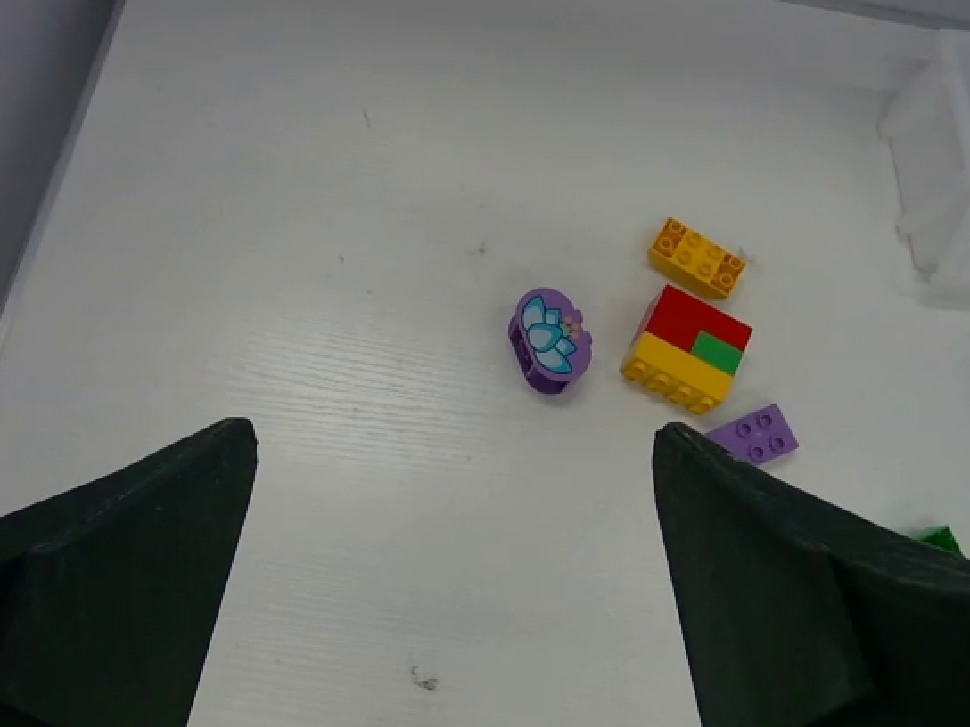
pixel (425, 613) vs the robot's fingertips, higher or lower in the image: lower
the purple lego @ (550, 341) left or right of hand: right
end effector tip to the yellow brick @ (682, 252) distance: 36.5 cm
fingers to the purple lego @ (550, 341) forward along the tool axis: 19.8 cm
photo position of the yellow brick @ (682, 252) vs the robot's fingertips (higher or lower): higher
